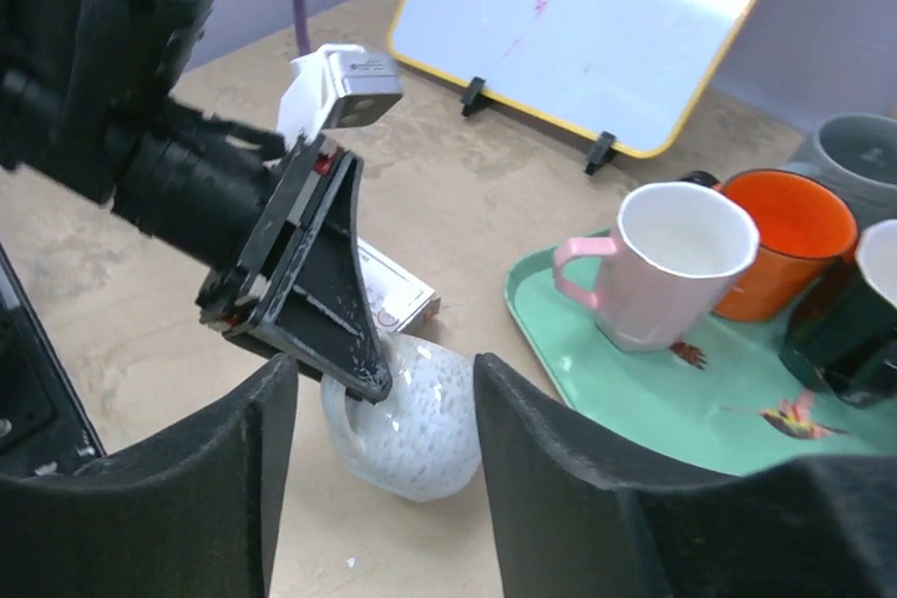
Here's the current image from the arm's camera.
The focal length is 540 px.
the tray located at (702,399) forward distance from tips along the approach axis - 11.1 cm
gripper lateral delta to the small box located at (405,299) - right: 1.2 cm
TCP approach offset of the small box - 18.3 cm
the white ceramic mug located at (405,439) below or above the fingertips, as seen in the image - below
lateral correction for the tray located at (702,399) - right: 22.8 cm
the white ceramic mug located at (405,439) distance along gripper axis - 4.2 cm
